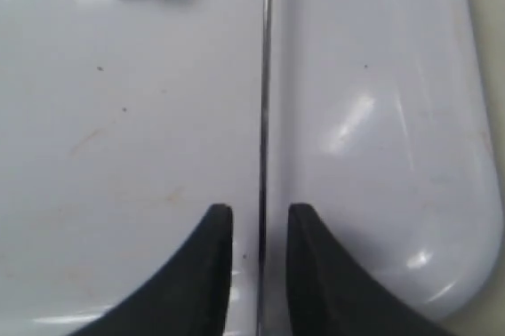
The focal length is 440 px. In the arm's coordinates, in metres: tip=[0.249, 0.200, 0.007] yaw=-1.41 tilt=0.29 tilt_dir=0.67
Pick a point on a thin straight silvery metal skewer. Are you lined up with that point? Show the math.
Thin straight silvery metal skewer: pixel (260, 319)
Going straight down, the gripper lands at: (264, 226)
Error right in the image ~ 0.000 m
Error up in the image ~ -0.027 m
Image right, in the arm's axes = (cos(yaw), sin(yaw)) = (cos(-1.41), sin(-1.41)) = (0.160, -0.987)
Image up, in the arm's axes = (-sin(yaw), cos(yaw)) = (0.987, 0.160)
Move = error right * image right + error up * image up = 0.000 * (0.160, -0.987) + (-0.027) * (0.987, 0.160) = (-0.027, -0.004) m
Goal = tip + move = (0.249, 0.200) + (-0.027, -0.004) = (0.222, 0.196) m
Distance to move = sqrt((-0.027)**2 + (-0.004)**2) = 0.027 m
Lined up (within 0.02 m)? 0.027 >= 0.02, so no
